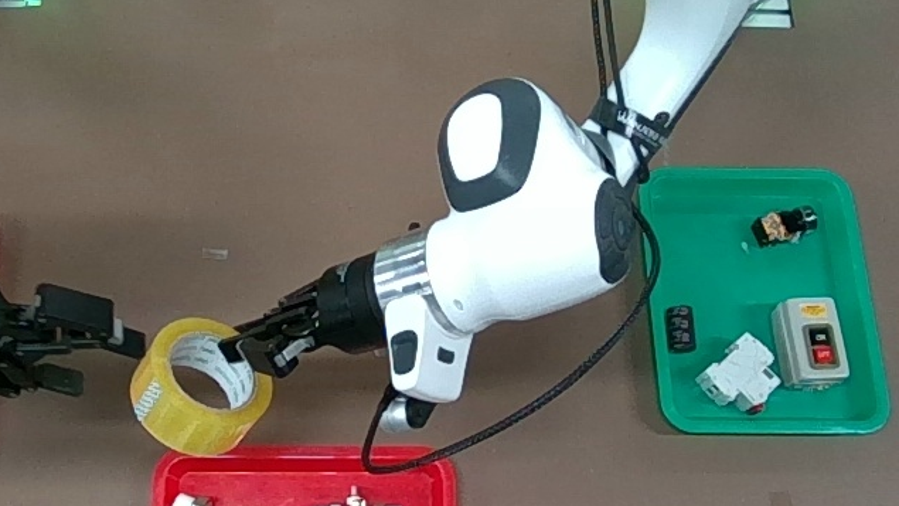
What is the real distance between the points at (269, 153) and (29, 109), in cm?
32.5
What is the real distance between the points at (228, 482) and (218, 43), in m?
0.592
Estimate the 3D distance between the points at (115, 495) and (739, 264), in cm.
80.1
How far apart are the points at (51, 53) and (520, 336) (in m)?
0.725
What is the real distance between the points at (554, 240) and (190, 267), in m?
0.632
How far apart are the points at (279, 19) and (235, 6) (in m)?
0.065
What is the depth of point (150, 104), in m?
1.217
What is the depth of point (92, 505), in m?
1.048
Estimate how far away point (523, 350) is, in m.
1.107
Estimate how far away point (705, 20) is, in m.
0.670
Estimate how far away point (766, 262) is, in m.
1.140
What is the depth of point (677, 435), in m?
1.062
